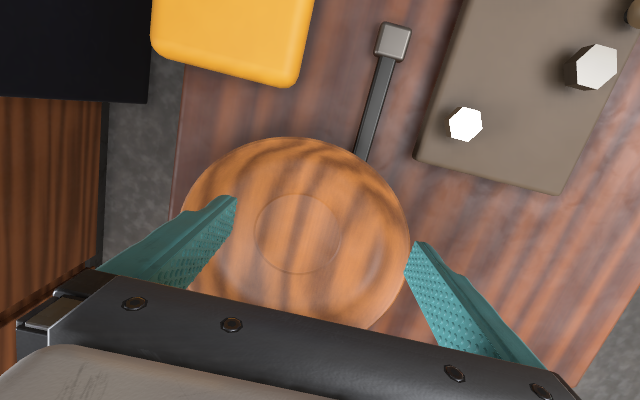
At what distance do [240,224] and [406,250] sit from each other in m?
0.20

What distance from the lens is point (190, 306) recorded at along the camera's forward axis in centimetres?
6.6

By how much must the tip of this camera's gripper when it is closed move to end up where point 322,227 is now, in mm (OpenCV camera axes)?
(1, 13, 199)

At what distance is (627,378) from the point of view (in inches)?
54.26

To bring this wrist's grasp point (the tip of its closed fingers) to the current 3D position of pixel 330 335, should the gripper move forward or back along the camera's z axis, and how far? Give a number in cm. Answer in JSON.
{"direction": "back", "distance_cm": 11.6}

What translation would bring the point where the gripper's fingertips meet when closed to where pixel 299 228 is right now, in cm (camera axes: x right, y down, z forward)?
(-2.8, 1.4, 20.0)

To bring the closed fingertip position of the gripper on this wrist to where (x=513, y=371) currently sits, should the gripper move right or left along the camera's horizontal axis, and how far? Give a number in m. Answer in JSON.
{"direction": "right", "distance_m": 0.045}

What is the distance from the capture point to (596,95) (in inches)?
12.44

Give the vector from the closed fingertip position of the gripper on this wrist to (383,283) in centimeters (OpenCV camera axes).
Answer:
(7.5, 7.8, 17.6)

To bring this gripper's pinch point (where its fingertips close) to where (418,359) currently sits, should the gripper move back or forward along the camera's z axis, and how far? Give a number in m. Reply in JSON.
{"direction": "back", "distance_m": 0.117}

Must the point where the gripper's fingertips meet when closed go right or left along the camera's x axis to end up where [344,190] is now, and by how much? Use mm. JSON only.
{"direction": "right", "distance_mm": 28}

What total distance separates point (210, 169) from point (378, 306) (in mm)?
247

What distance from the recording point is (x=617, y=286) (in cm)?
40.6

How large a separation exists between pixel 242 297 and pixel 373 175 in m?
0.23

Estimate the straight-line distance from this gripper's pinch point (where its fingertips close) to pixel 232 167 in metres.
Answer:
0.18

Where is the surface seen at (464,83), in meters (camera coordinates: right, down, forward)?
(0.153, -0.124, 0.316)

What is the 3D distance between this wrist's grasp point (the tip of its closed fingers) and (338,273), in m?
0.22

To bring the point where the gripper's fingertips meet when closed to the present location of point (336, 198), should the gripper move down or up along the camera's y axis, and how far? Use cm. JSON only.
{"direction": "up", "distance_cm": 2.5}

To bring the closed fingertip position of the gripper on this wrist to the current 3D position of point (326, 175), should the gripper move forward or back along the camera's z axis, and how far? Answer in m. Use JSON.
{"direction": "forward", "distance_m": 0.167}

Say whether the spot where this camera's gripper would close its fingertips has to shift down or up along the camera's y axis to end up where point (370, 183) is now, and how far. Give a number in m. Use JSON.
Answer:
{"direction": "up", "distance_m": 0.041}
